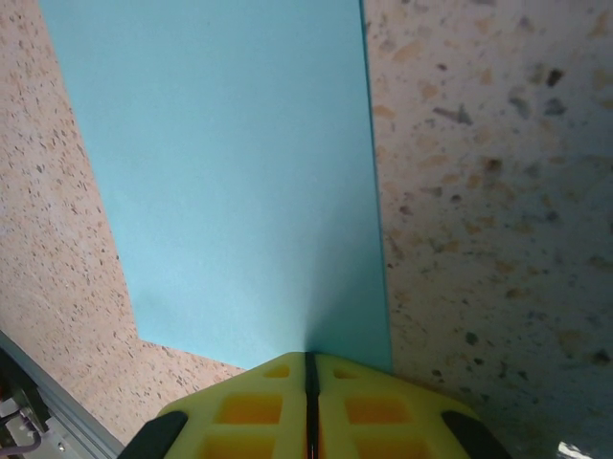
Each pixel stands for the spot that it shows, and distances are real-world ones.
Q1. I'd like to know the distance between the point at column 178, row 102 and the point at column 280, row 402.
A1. 6.8 centimeters

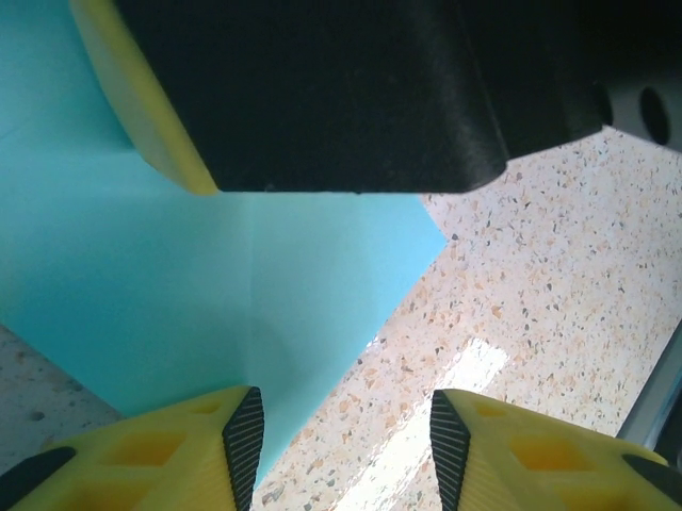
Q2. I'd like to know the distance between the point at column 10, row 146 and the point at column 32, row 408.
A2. 5.0 centimeters

